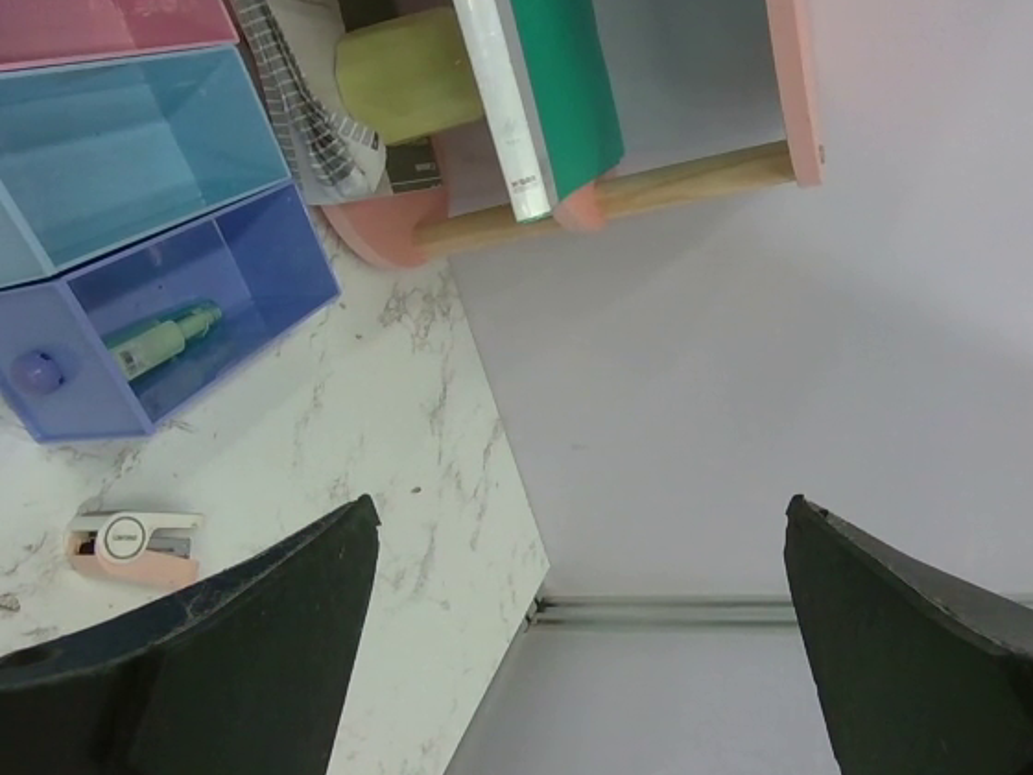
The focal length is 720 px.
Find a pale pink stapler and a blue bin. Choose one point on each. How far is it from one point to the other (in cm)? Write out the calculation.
Pale pink stapler: at (141, 548), depth ≈ 36.1 cm
Blue bin: at (124, 148), depth ≈ 39.7 cm
Offset across the image ≈ 21.8 cm
Depth offset = 39.7 − 36.1 = 3.6 cm
Distance = √(offset across the image² + depth offset²) = √(21.8² + 3.6²) = 22.1 cm
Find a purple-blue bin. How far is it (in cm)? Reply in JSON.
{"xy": [251, 259], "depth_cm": 45.6}
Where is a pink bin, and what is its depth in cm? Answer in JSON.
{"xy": [63, 15], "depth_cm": 37.5}
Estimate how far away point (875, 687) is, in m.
0.102
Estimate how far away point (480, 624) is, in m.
0.708
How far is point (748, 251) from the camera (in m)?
0.636
